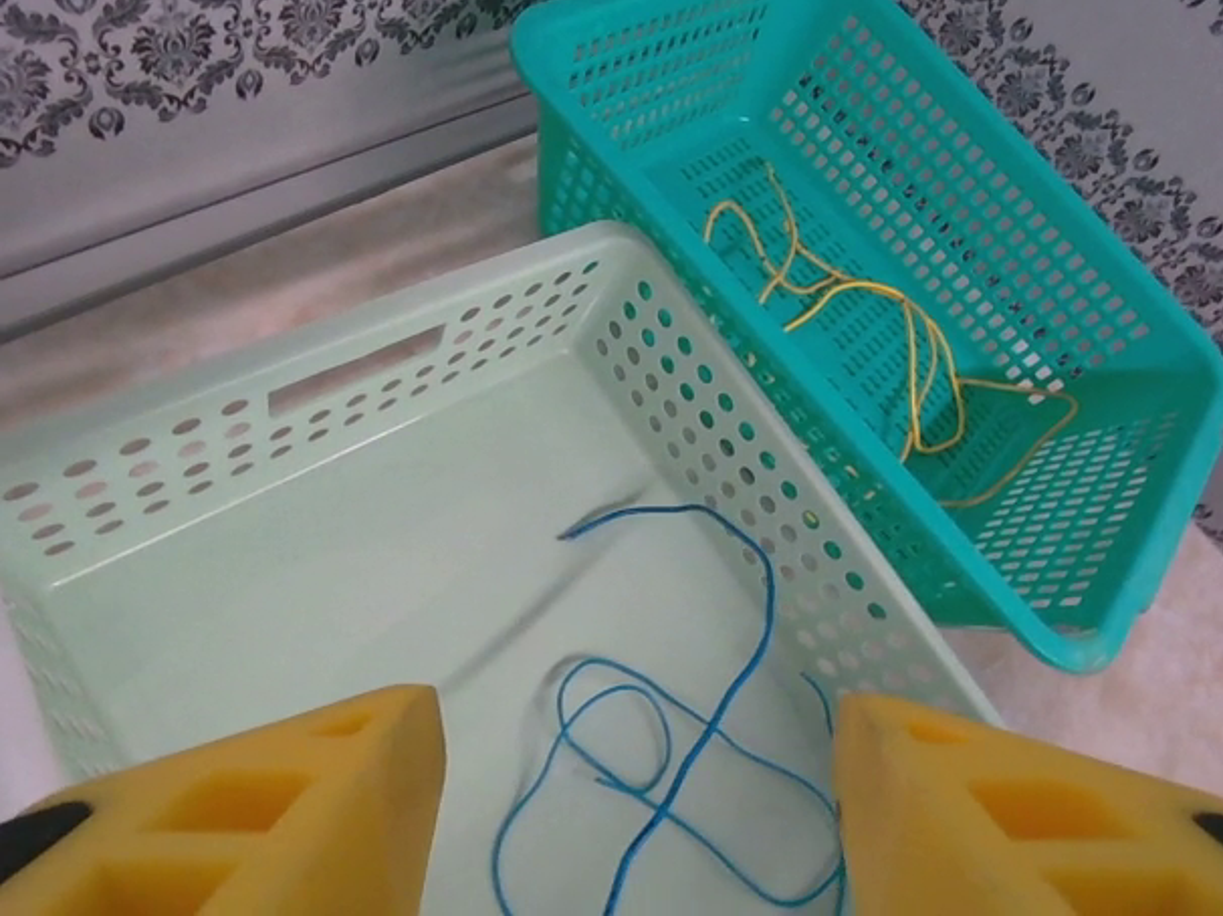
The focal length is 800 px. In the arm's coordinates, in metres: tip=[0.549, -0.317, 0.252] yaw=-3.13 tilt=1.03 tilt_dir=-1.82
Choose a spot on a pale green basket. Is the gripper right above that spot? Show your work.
Pale green basket: at (289, 527)
Going straight down, the gripper lands at: (378, 835)
Gap right in the picture ≈ -0.051 m
Gap up in the picture ≈ 0.105 m
Picture right, in the arm's axes = (cos(yaw), sin(yaw)) = (cos(-3.13), sin(-3.13)) = (-1.000, -0.012)
Picture up, in the arm's axes = (-sin(yaw), cos(yaw)) = (0.012, -1.000)
Move = gap right × picture right + gap up × picture up = -0.051 × (-1.000, -0.012) + 0.105 × (0.012, -1.000) = (0.052, -0.104) m
Target = tip + move = (0.549, -0.317) + (0.052, -0.104) = (0.601, -0.421) m
Distance to move = √(0.052² + (-0.104)²) = 0.116 m
Lined up (within 0.02 m)? 0.116 ≥ 0.02, so no
